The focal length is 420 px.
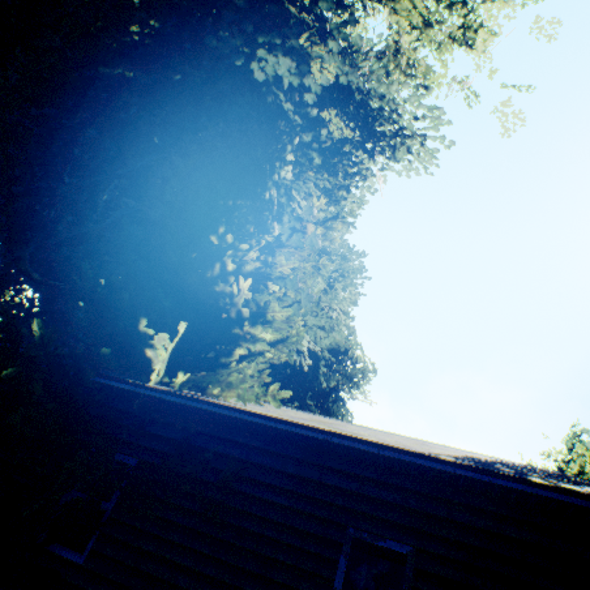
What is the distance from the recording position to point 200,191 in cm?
1034

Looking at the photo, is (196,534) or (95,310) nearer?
(196,534)

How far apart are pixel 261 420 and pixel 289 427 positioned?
460 mm

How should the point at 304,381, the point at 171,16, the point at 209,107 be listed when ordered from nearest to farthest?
the point at 171,16
the point at 209,107
the point at 304,381

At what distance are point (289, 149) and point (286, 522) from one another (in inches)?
290

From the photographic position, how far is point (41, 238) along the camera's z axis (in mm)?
9856

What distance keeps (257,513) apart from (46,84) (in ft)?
29.2

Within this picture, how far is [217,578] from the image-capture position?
267 inches

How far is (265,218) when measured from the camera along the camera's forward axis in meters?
10.7

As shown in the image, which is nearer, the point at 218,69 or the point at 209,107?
the point at 218,69

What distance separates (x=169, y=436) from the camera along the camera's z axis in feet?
27.3

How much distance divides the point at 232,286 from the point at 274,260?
2.94 m

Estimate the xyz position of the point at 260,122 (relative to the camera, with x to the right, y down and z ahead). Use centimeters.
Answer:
(-90, -451, 1057)

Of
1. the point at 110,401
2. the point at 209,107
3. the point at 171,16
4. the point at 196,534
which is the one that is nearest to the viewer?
the point at 196,534

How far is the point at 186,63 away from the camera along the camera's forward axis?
30.6 ft

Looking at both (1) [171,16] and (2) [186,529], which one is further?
(1) [171,16]

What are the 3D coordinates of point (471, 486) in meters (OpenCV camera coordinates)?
(2.63, 2.80, 6.30)

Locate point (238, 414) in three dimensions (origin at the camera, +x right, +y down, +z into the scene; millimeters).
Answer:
(-871, 1843, 6886)

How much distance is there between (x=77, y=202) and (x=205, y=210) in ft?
9.24

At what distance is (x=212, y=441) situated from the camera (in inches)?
317

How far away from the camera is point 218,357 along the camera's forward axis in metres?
10.1

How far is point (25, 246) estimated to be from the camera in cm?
1011

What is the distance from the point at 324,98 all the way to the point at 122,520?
10035 millimetres
